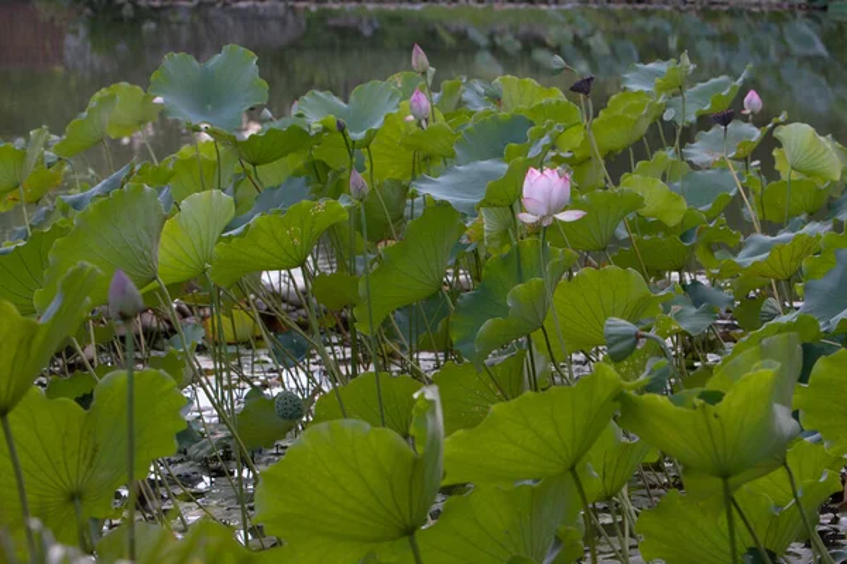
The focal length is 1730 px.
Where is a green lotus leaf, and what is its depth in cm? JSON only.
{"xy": [534, 433], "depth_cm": 352.4}
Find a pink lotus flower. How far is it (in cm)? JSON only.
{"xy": [547, 198], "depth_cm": 418.5}
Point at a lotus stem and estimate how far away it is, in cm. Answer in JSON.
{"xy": [130, 433], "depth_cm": 308.8}
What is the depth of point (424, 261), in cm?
486.3
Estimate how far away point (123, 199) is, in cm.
444.9
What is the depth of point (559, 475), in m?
3.701
